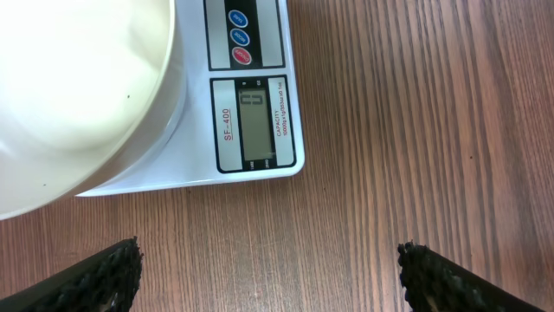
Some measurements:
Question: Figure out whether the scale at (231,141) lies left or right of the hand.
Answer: left

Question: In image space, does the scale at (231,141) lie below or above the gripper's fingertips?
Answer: above

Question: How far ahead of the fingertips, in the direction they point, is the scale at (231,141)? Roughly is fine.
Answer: 11 cm

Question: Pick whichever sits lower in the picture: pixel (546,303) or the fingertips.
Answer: pixel (546,303)

